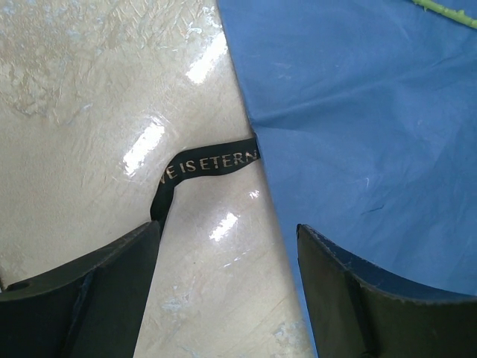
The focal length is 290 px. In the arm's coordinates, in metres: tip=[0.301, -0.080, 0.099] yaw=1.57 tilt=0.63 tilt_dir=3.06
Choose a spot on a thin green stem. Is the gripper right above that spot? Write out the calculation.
Thin green stem: pixel (459, 16)
Where the gripper would land: (225, 188)
Offset right in the image: about 0.176 m
Offset up in the image: about 0.130 m
Image right, in the arm's axes = (cos(yaw), sin(yaw)) = (cos(1.57), sin(1.57)) = (0.001, 1.000)
Image up, in the arm's axes = (-sin(yaw), cos(yaw)) = (-1.000, 0.001)
Move = offset right * image right + offset up * image up = 0.176 * (0.001, 1.000) + 0.130 * (-1.000, 0.001) = (-0.130, 0.176) m
Goal = tip + move = (0.301, -0.080) + (-0.130, 0.176) = (0.171, 0.096) m
Distance to move = sqrt((-0.130)^2 + 0.176^2) = 0.219 m
Lined up (within 0.02 m)? 0.219 >= 0.02, so no
